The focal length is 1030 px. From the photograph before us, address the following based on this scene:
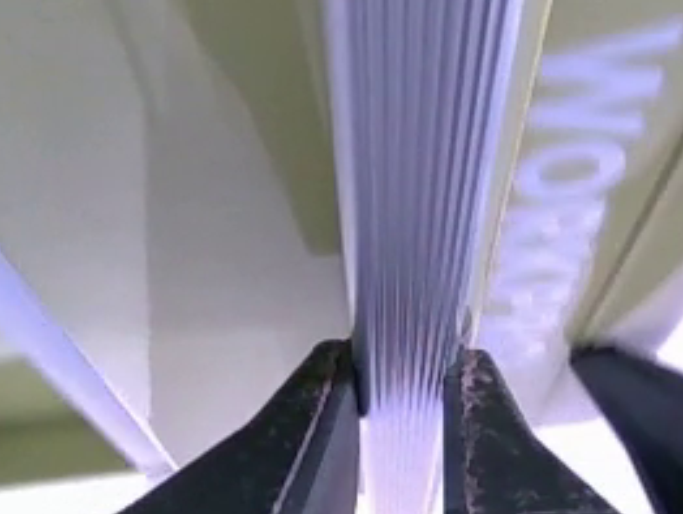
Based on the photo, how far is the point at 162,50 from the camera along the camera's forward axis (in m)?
0.105

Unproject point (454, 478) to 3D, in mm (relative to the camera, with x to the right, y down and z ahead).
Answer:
(10, 20, 93)

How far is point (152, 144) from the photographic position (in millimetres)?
120

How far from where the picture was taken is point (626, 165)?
14.1 centimetres

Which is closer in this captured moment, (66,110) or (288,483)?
(288,483)

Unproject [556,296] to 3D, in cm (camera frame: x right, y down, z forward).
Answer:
(4.0, 0.7, 18.7)

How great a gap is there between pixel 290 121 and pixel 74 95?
0.075ft

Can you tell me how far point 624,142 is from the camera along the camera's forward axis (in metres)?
0.135

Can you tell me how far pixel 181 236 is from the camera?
139 millimetres

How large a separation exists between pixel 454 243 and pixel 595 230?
0.197ft

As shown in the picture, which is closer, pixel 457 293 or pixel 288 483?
pixel 288 483

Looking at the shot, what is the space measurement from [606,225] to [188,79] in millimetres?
78

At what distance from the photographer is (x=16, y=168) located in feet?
0.409

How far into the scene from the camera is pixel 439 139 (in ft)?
0.300

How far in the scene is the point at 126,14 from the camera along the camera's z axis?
0.100m
